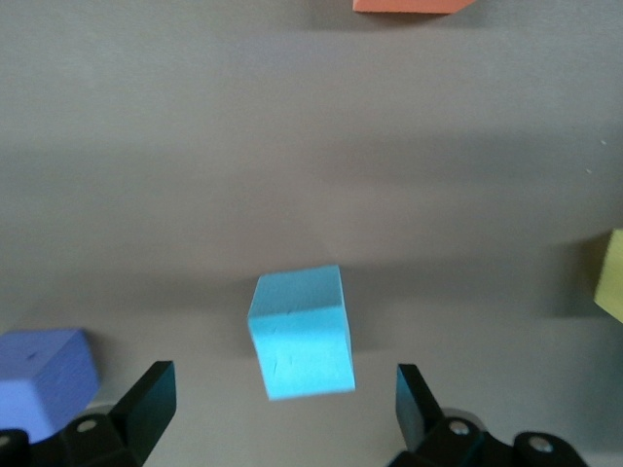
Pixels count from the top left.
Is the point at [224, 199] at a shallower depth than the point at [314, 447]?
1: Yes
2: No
1: Yes
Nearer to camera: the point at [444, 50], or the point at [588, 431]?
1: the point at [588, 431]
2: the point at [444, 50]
2: the point at [444, 50]
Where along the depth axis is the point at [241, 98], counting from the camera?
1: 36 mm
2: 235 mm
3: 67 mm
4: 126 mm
2: 235 mm
